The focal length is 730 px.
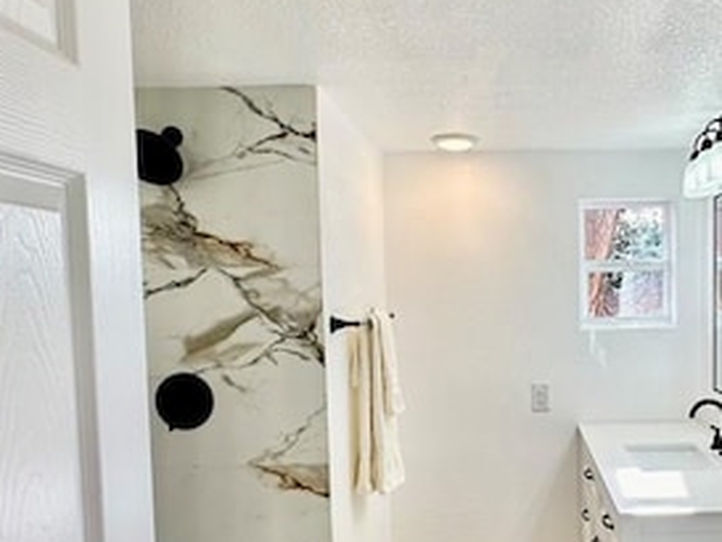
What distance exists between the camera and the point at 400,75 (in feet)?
7.01

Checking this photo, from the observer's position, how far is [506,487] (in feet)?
10.5

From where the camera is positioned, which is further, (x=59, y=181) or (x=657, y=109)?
(x=657, y=109)

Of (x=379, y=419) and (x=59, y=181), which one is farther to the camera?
(x=379, y=419)

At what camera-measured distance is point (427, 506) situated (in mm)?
3283

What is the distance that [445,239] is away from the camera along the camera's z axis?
3.30 meters

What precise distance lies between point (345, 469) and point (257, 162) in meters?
1.02

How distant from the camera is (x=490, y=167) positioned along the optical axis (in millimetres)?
3265

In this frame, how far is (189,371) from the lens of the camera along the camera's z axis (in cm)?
242

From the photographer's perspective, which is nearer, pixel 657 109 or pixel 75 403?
pixel 75 403

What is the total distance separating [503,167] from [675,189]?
2.58 ft

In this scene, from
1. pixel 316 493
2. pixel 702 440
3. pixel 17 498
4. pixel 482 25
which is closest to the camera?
pixel 17 498

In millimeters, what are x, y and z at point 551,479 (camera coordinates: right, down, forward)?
(874, 957, 3149)

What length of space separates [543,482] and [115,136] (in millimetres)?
2723

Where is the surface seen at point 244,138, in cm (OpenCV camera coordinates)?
(-31, -39, 238)

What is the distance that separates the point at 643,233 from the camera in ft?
10.3

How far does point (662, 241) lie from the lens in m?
3.12

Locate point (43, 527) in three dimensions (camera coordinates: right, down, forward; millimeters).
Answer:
(-277, 239, 738)

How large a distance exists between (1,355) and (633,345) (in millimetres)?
2863

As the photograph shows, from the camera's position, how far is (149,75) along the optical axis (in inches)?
90.1

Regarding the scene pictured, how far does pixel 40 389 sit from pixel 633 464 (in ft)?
7.19

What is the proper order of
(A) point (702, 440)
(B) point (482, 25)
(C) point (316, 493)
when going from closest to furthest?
(B) point (482, 25), (C) point (316, 493), (A) point (702, 440)

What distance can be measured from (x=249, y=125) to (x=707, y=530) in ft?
5.89
